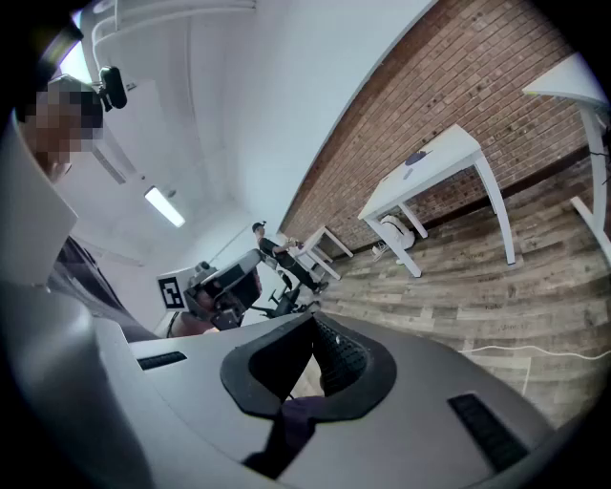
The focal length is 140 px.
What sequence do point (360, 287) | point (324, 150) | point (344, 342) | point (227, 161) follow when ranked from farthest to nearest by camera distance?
point (227, 161) > point (360, 287) > point (324, 150) > point (344, 342)

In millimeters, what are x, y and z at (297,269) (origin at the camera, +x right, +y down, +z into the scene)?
(-249, 475, 2601)

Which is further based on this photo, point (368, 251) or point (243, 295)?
point (368, 251)

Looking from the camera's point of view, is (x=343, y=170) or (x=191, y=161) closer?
(x=343, y=170)

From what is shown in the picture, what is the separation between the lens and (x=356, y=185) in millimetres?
1503

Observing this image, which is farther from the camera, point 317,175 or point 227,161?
point 227,161

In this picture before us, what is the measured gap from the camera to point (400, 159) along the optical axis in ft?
3.33

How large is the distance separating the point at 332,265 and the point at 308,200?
1.48m

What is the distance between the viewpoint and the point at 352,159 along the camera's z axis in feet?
4.27

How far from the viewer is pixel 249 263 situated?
0.22 meters

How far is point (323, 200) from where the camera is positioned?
199.6 cm

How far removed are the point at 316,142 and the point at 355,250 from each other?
1758 mm

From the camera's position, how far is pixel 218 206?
3464 mm

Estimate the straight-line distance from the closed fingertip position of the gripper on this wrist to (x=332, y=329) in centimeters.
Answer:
3.3

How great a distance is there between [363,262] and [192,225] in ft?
13.51

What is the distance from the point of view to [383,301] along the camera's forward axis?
119.7cm

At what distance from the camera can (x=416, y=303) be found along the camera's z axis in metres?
0.89

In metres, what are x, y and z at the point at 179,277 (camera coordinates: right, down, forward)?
(-0.214, 0.055, 0.184)

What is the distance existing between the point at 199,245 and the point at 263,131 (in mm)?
3192

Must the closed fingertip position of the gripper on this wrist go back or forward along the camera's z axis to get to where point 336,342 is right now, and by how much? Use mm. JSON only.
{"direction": "back", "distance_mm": 31}

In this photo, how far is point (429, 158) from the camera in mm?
594

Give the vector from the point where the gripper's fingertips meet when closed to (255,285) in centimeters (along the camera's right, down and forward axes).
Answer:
(-9.9, 2.6, 15.3)

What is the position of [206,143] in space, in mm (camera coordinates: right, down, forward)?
(-1711, -1646, 1769)

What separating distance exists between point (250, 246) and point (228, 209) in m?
1.22

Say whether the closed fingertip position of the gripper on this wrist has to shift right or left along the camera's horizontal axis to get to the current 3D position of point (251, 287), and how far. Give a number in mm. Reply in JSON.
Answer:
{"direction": "left", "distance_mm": 106}

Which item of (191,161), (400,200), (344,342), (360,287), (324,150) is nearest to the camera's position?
(344,342)

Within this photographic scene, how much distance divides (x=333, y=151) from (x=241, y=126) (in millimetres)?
1402
